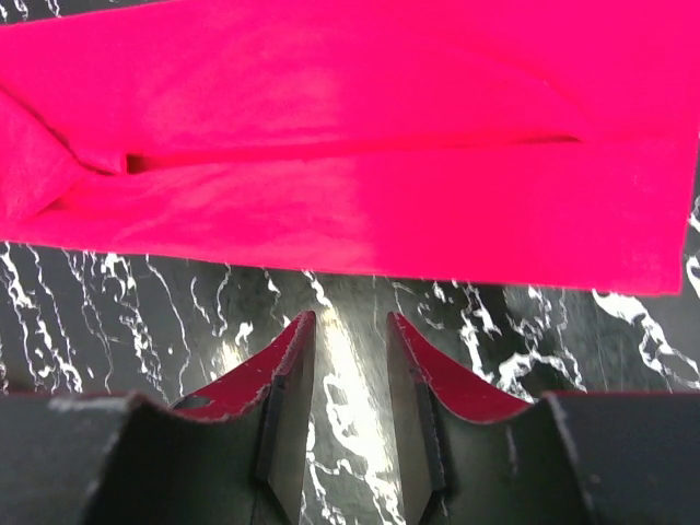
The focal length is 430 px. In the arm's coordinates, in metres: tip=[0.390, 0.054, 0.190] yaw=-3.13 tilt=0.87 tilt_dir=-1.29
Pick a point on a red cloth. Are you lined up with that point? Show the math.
Red cloth: pixel (501, 141)
Where the gripper would land if lowered straight down: (425, 282)
Gap right in the image ≈ 0.052 m
Gap up in the image ≈ 0.097 m
Image right, in the arm's axes = (cos(yaw), sin(yaw)) = (cos(-3.13), sin(-3.13)) = (-1.000, -0.012)
Image up, in the arm's axes = (-sin(yaw), cos(yaw)) = (0.012, -1.000)
Move = gap right · image right + gap up · image up = 0.052 · (-1.000, -0.012) + 0.097 · (0.012, -1.000) = (-0.051, -0.098) m
New position = tip + move = (0.390, 0.054) + (-0.051, -0.098) = (0.339, -0.044) m
Length of the move = √((-0.051)² + (-0.098)²) = 0.110 m
Lined up (within 0.02 m)? 0.110 ≥ 0.02, so no
